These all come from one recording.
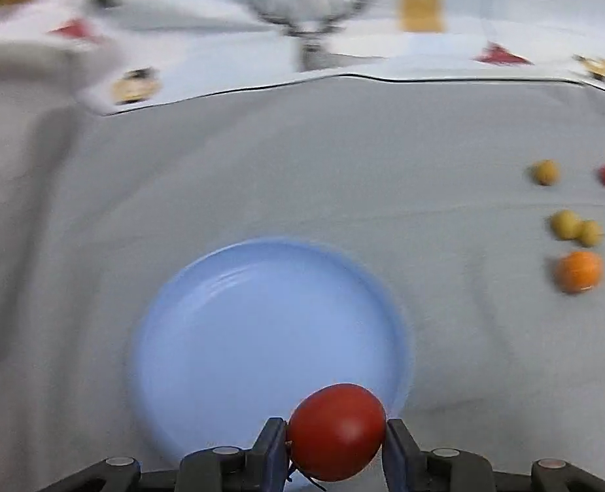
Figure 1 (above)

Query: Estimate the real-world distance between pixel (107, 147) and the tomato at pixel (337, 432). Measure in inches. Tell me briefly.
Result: Approximately 18.6 in.
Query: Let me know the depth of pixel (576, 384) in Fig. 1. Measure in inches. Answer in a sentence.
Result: Its depth is about 12.9 in.
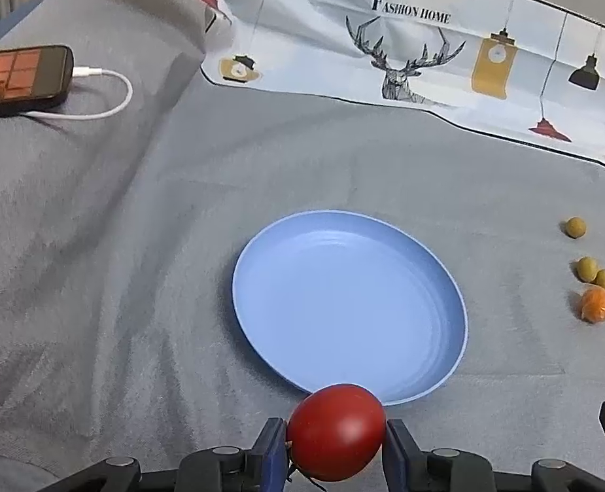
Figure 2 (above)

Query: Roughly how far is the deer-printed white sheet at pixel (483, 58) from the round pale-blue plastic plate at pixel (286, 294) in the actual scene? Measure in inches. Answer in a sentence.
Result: I get 21.6 in.
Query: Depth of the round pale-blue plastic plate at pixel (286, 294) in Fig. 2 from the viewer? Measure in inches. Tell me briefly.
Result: Roughly 15.7 in.
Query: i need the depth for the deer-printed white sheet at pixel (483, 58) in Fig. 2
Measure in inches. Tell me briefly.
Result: Roughly 27.7 in from the viewpoint.
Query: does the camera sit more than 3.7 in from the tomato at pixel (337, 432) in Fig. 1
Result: Yes.
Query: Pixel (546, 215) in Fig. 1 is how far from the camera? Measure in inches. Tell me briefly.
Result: 17.3 in, roughly.
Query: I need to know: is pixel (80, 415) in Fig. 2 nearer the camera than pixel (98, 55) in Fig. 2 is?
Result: Yes.
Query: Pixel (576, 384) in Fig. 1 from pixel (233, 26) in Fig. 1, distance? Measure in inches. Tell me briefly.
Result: Roughly 23.1 in.
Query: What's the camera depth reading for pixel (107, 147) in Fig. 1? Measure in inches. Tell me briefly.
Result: Maybe 20.0 in.
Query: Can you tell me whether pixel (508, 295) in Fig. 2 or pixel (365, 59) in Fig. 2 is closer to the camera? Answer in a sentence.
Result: Pretty sure it's pixel (508, 295) in Fig. 2.
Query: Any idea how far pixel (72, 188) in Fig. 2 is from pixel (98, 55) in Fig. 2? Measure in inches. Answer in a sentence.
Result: I get 5.2 in.
